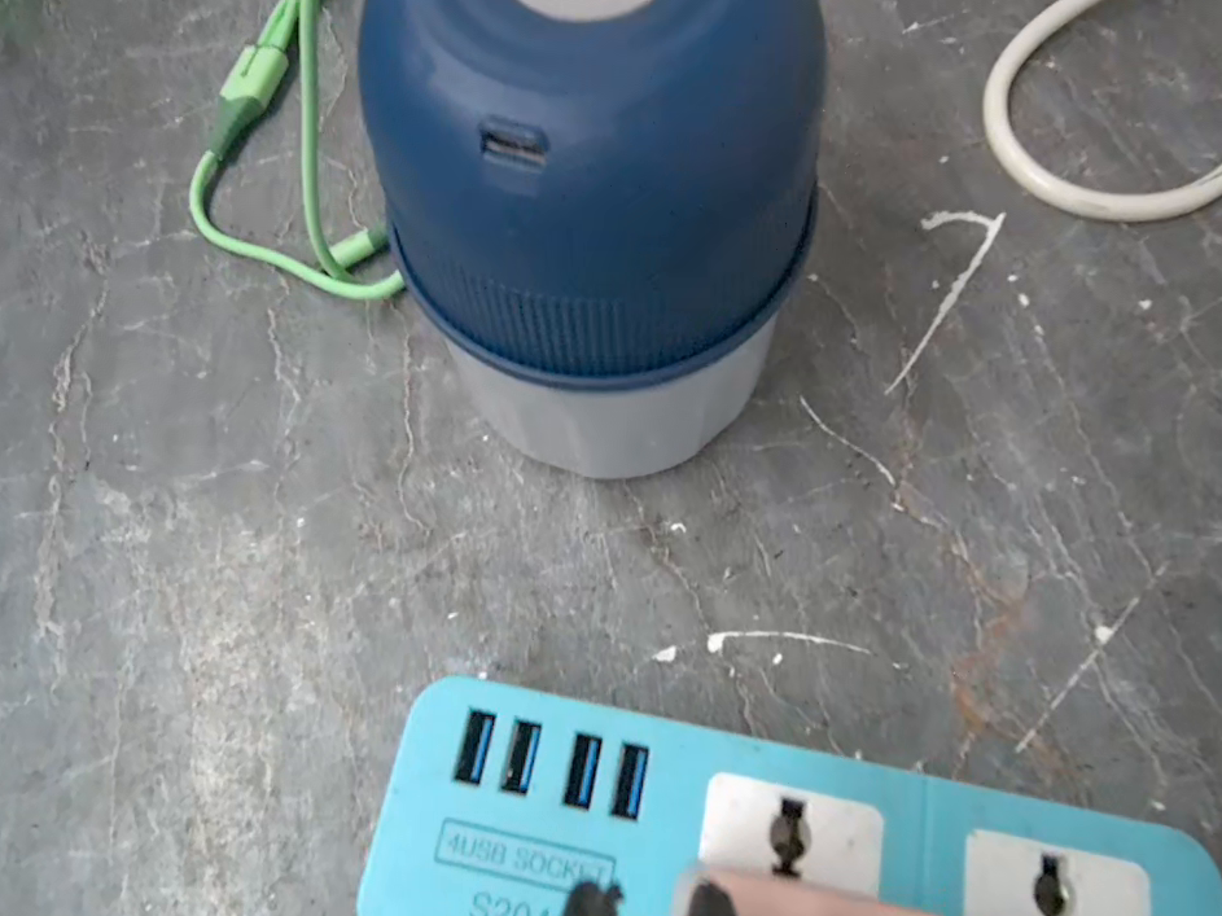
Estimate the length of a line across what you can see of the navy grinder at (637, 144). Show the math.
Actual span ≈ 7.8 cm
Edge pixels: (363, 117), (817, 162)
Span in pixels = √((817 − 363)² + (162 − 117)²) = 456 px
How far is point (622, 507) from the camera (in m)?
0.22
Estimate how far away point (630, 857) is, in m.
0.16
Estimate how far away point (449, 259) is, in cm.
15.3
